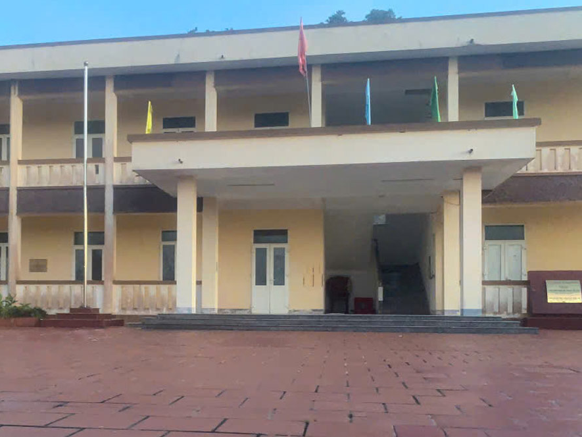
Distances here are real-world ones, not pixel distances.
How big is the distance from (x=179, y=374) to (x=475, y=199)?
760 cm

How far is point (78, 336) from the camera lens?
10.3 m

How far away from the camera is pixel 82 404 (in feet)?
13.5

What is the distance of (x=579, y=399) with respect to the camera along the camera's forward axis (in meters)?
4.41

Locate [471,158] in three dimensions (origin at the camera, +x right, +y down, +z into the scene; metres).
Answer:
(3.33, -1.10, 10.73)

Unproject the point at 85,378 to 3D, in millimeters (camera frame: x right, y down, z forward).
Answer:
(-1897, 1470, 5360)

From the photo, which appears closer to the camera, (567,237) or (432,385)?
(432,385)

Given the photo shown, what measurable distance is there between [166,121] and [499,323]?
9663mm

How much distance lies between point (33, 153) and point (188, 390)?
43.6 feet

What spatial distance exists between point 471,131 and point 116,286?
8851 millimetres

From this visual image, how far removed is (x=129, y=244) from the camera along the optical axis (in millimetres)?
15550

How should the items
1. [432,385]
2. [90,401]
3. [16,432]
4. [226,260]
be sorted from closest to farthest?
[16,432] → [90,401] → [432,385] → [226,260]

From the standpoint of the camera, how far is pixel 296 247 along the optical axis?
15.1m

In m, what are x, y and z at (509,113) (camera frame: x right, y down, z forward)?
(5.37, -2.57, 14.29)

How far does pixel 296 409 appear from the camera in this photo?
3961 millimetres

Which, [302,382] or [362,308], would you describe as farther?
[362,308]

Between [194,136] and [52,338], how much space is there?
4517 millimetres

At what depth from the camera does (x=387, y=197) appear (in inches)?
549

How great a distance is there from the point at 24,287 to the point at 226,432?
12612 mm

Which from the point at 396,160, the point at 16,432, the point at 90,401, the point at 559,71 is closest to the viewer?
the point at 16,432

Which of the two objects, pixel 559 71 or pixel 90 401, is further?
pixel 559 71

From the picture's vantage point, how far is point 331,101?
1529 centimetres

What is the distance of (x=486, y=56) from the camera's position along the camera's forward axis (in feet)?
42.1
